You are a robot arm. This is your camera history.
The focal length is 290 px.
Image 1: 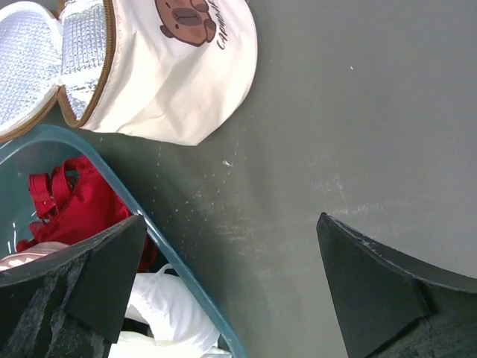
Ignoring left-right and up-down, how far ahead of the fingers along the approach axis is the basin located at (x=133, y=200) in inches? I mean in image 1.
Roughly 3.2 inches ahead of the tips.
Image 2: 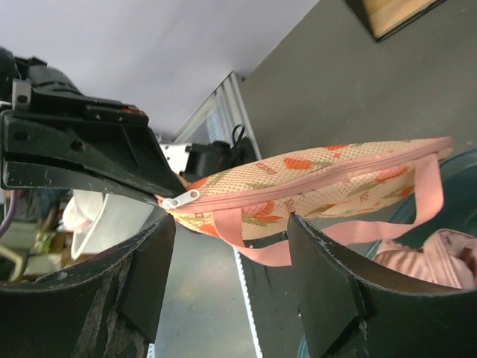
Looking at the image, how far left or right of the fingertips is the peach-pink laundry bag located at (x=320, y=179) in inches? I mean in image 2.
My estimate is 2.5 inches right.
